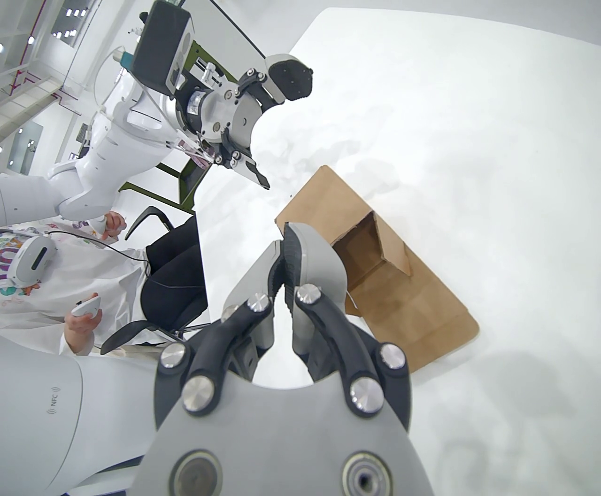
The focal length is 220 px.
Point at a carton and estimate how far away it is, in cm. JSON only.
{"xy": [405, 305], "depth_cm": 20.7}
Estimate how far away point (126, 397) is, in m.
0.37
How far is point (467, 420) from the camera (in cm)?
14.9
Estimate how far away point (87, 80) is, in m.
3.78
